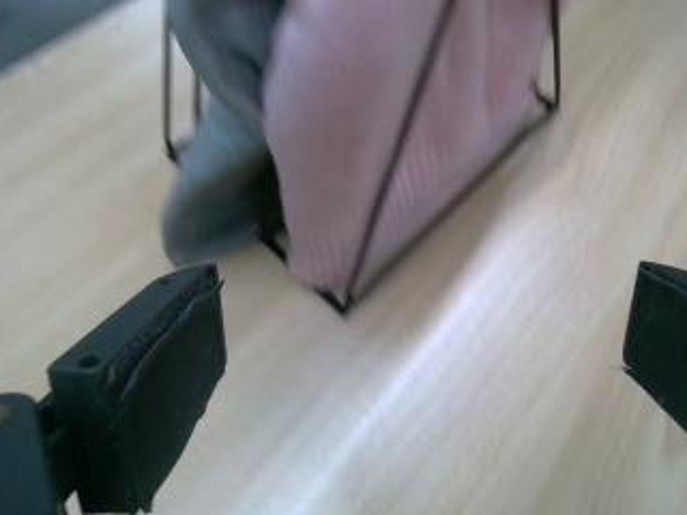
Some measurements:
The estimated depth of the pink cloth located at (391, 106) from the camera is 15.7 centimetres.
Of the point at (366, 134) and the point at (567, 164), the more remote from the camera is the point at (567, 164).
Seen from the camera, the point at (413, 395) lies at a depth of 21.0 centimetres.
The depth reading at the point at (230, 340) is 23.3 centimetres.
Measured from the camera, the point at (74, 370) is 6.3 centimetres away.
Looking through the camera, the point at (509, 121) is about 26.0 centimetres away.
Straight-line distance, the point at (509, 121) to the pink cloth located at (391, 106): 13.2 centimetres.
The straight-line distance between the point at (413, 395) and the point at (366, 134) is 11.9 centimetres.
